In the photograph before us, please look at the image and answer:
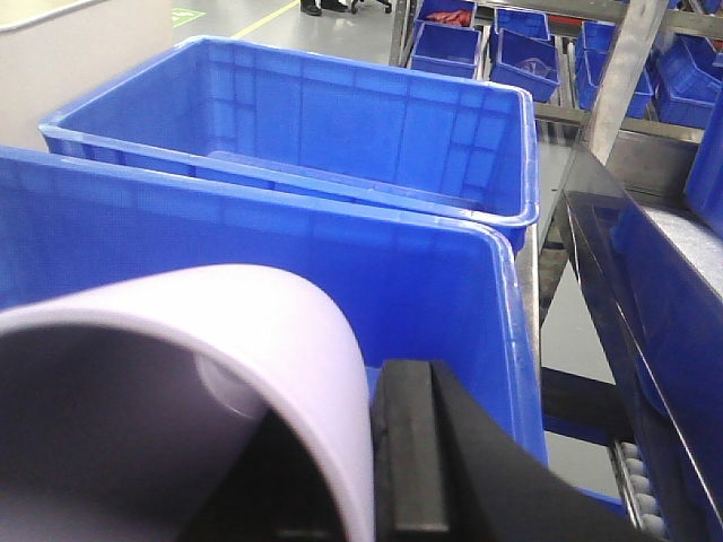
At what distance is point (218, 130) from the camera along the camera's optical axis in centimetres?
77.6

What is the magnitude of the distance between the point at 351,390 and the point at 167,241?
1.235ft

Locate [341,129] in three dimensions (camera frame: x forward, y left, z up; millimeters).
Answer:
(741, 19, 166)

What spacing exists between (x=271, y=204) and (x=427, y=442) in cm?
34.4

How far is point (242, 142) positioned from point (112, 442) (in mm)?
679

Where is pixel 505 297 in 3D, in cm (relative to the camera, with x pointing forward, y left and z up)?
(35.0, -9.3, -2.7)

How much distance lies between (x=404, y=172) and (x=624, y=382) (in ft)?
1.284

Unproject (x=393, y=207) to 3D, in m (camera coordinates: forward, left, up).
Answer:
(0.433, -0.029, 0.036)

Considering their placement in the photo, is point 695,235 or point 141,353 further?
point 695,235

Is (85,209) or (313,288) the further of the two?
(85,209)

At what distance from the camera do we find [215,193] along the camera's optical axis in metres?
0.419

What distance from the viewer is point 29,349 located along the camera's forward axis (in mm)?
117

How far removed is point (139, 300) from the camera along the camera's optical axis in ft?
0.297

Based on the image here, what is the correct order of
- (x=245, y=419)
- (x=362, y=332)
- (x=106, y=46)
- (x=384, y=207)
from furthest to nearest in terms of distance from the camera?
(x=106, y=46) > (x=362, y=332) > (x=384, y=207) > (x=245, y=419)

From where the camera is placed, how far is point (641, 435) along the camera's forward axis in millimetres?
438

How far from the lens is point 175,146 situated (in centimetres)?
69.0

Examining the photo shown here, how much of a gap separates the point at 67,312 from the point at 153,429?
0.293 feet

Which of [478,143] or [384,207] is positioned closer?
[384,207]

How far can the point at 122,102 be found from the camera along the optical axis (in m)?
0.571

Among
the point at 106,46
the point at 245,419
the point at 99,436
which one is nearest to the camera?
the point at 99,436

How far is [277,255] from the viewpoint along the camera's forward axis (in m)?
0.442

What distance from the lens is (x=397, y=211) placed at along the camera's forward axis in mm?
419

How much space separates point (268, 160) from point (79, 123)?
0.995ft
